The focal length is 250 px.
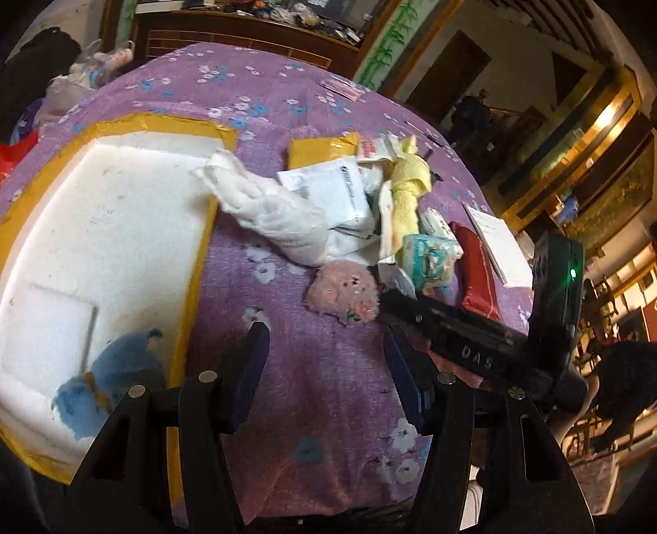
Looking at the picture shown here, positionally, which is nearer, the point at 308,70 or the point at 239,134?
the point at 239,134

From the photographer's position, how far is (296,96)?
0.395m

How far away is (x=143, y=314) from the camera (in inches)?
5.10

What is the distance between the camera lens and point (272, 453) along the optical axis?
11.6 centimetres

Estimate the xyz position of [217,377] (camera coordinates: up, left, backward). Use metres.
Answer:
(-0.037, 0.037, -0.075)

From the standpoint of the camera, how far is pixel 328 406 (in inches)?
5.97

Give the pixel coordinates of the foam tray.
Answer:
(103, 214)

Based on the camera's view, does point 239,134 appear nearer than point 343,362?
No

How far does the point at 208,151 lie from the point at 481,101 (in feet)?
11.312

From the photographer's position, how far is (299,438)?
12.9 centimetres

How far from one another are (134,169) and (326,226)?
19.4 centimetres

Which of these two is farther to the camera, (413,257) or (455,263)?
(455,263)

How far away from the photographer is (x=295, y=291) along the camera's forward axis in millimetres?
192

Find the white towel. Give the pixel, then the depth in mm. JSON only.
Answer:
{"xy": [271, 214], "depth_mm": 163}

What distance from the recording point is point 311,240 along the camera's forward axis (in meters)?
0.177

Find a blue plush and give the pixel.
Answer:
(103,386)

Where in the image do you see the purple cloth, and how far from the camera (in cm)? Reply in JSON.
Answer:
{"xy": [329, 394], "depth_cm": 15.7}

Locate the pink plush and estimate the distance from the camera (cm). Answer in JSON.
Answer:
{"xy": [343, 293], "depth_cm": 18.1}

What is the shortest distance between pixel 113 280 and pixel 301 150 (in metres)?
0.208

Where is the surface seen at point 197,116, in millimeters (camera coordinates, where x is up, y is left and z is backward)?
(199, 167, -255)

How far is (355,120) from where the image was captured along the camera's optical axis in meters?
0.436

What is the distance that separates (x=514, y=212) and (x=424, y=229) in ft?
7.001
